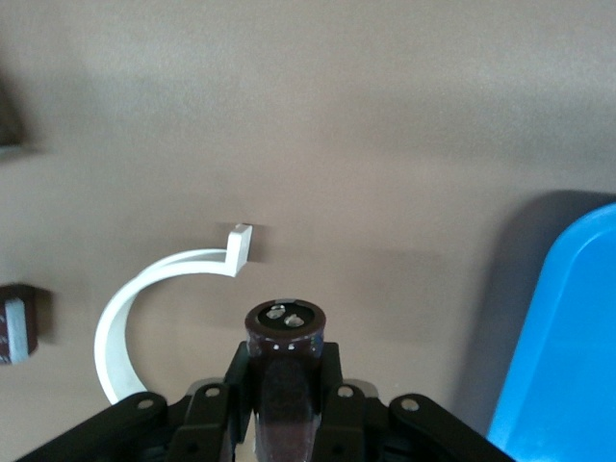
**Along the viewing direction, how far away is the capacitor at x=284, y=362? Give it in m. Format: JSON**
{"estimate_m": 0.130}

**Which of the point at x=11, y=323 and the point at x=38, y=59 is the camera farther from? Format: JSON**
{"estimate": "point at x=11, y=323"}

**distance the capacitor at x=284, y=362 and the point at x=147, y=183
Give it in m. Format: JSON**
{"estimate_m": 0.150}

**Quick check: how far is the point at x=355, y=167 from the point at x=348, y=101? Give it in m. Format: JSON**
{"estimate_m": 0.036}

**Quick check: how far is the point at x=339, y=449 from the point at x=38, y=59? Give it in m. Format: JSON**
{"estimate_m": 0.246}

